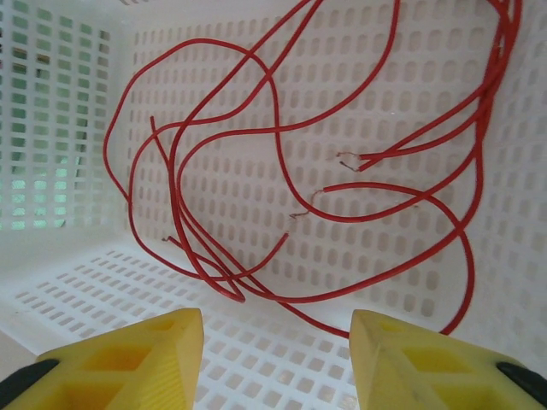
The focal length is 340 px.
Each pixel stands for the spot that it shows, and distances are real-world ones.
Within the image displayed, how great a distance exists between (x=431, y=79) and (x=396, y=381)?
6.38 inches

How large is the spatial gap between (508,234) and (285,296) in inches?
5.25

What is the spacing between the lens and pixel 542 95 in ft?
0.409

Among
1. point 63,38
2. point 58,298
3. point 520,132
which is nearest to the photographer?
point 520,132

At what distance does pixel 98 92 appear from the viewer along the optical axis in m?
0.275

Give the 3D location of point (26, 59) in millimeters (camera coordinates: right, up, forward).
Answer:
(-174, 104, 237)

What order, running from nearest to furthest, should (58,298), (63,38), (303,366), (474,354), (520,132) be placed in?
1. (474,354)
2. (520,132)
3. (303,366)
4. (58,298)
5. (63,38)

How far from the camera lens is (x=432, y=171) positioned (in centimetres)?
17.7

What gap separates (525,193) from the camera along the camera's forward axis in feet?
0.416

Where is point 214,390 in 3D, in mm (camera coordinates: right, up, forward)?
(-26, -86, 155)

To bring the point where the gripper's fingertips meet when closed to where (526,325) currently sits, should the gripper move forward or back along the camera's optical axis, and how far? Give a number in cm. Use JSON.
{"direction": "forward", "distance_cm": 1.9}

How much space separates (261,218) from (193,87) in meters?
0.111

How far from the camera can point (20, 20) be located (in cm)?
23.0

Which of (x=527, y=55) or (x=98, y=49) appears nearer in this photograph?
(x=527, y=55)

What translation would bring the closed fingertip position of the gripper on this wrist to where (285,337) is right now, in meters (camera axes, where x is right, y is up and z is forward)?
(0.007, -0.042, 0.096)

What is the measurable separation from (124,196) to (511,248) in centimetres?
27.2

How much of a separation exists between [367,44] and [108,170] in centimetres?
22.5

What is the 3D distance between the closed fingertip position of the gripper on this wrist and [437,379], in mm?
45

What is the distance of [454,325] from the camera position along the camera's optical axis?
17.0cm

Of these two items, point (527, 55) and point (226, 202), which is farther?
point (226, 202)

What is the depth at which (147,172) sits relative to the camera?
27.8 cm

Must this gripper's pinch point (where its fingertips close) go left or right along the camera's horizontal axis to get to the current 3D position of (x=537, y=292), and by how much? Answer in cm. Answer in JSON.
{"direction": "right", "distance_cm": 8.6}

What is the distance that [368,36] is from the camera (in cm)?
18.8

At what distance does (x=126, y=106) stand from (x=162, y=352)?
26.6 cm

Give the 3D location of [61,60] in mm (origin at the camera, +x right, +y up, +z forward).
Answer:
(-160, 110, 253)

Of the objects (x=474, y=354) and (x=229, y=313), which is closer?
(x=474, y=354)

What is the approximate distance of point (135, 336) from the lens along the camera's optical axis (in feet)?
0.241
